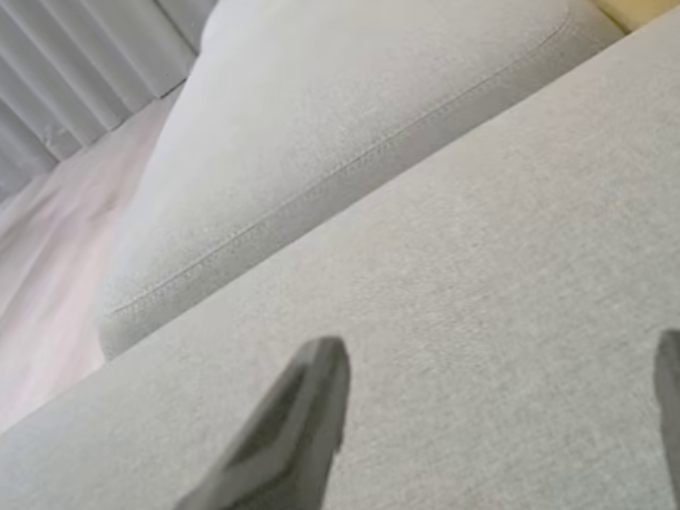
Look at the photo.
[request] Where along the depth axis is the surface at (557, 85), counting from the camera? Answer in inches. A rough figure will do. Return JSON.
[reply] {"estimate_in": 18}
[request] Where along the depth axis is the surface at (555, 283), counting from the camera? Answer in inches. A rough figure will do. Return JSON.
[reply] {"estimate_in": 11}
[request] Where along the depth axis is the surface at (163, 345), counting from the camera? Answer in inches. A rough figure will do. Return JSON.
[reply] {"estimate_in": 19}
[request] Where along the depth axis is the surface at (543, 305), counting from the camera? Answer in inches. A rough figure will do. Return JSON.
[reply] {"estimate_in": 11}
[request] Where along the depth axis is the surface at (510, 23), counting from the camera? Answer in inches. A rough figure will do. Return JSON.
[reply] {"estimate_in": 27}
[request] Where along the depth axis is the surface at (285, 498), counting from the camera? Answer in inches. A rough figure will do. Return JSON.
[reply] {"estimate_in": 3}
[request] Can you tell how far the surface at (401, 470) is from the camera? Answer in inches. A rough figure will do. Return JSON.
[reply] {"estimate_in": 10}
[request] The surface at (163, 345) is how far from the surface at (555, 283)? Answer in inches. A rough figure will do. Return JSON.
[reply] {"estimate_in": 11}
